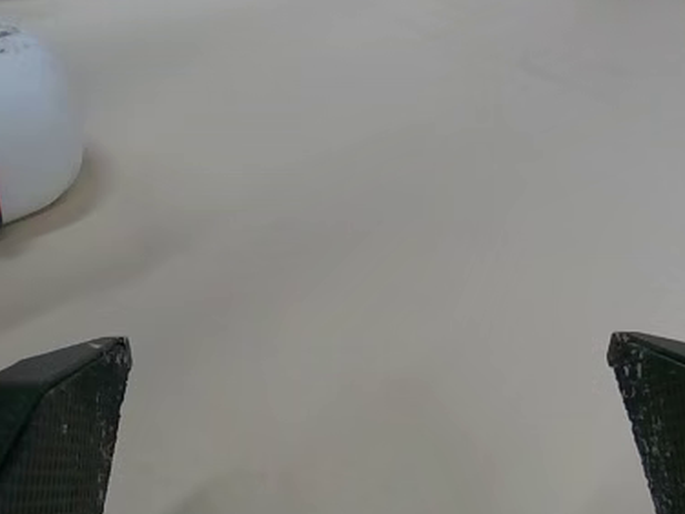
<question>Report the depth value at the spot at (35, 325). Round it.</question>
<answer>0.16 m.</answer>
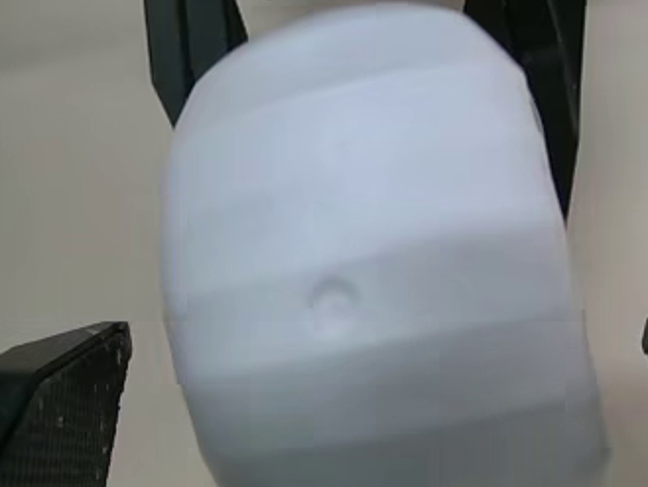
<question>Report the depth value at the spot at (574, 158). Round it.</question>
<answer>0.12 m.</answer>
